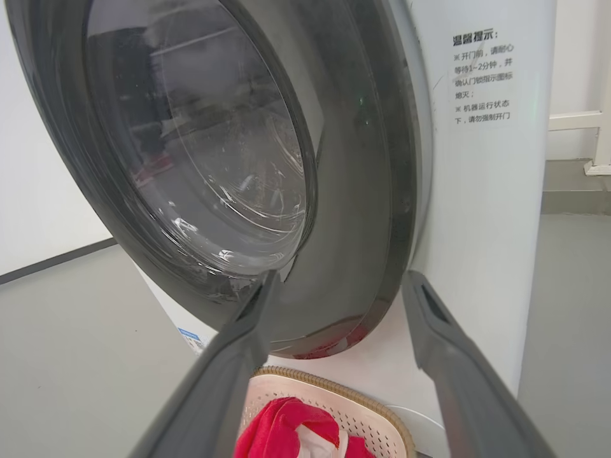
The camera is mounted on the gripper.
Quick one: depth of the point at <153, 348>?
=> approx. 829mm
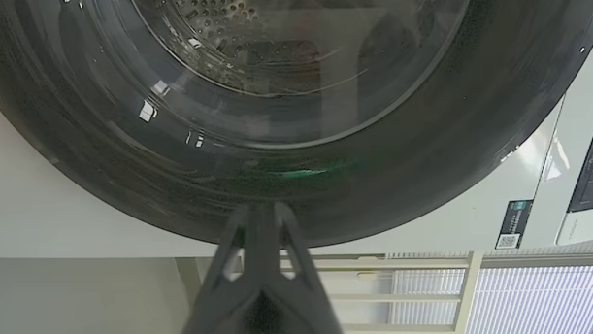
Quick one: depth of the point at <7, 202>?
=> approx. 474mm
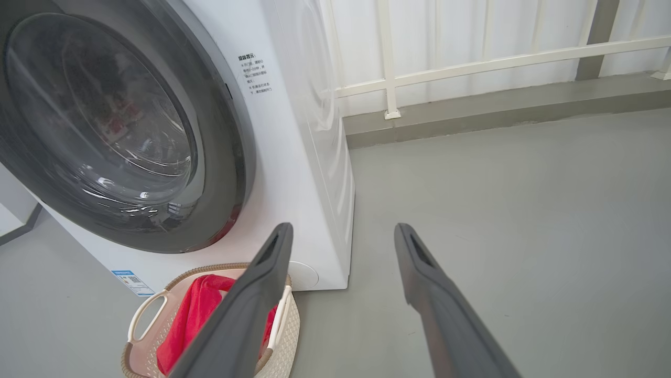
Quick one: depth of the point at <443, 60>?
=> approx. 1127mm
